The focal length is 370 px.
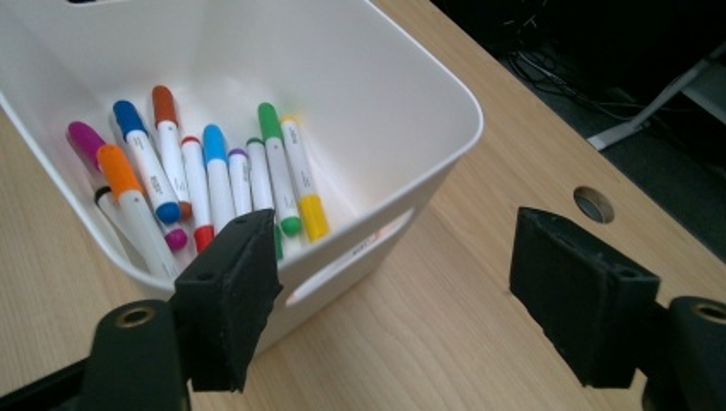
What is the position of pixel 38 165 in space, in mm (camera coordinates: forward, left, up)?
(271, 237, 29)

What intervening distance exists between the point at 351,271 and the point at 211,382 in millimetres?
145

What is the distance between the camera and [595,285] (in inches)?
2.68

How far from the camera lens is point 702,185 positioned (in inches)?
66.41

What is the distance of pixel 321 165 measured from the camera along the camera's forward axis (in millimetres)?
327

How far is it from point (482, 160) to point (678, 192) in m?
1.74

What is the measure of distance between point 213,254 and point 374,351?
0.21m

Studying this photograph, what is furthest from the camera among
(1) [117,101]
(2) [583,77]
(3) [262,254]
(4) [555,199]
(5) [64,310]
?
(2) [583,77]

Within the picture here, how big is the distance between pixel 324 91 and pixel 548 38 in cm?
217.9

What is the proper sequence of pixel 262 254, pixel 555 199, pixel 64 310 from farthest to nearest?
pixel 555 199 > pixel 64 310 > pixel 262 254

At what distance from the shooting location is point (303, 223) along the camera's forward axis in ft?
0.91

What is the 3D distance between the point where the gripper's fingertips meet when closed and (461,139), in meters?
0.11

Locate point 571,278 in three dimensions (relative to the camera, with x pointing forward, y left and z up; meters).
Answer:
(0.075, -0.042, -0.015)

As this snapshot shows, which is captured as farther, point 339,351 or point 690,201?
point 690,201

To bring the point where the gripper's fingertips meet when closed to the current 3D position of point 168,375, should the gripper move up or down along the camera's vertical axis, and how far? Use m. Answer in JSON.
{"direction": "down", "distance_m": 0.016}

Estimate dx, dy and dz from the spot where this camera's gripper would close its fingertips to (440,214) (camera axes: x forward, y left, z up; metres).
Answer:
(0.227, -0.063, -0.002)

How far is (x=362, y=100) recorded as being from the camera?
269 millimetres

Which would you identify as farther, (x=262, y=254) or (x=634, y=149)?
(x=634, y=149)

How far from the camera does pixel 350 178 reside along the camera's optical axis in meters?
0.32

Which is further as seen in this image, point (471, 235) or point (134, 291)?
point (471, 235)

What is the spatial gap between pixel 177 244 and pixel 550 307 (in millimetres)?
232

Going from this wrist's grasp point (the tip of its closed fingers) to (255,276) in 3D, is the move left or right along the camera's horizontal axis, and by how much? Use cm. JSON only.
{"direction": "left", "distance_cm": 3.2}

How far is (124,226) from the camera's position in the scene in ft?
0.78

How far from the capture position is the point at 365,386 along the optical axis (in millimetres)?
244

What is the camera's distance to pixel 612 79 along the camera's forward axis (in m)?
1.64

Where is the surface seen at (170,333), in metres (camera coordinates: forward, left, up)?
(0.058, 0.030, -0.020)

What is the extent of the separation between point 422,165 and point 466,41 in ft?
1.19
